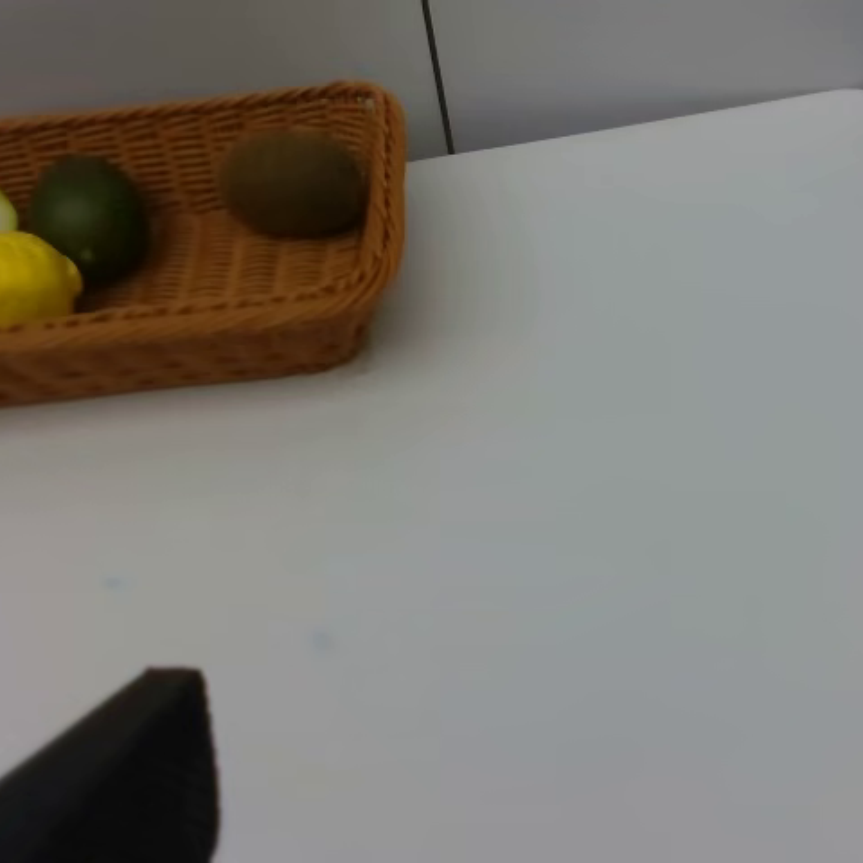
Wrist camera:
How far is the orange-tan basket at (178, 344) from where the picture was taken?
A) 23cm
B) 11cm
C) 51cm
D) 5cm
C) 51cm
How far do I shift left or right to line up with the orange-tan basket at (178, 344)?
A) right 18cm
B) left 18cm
B) left 18cm
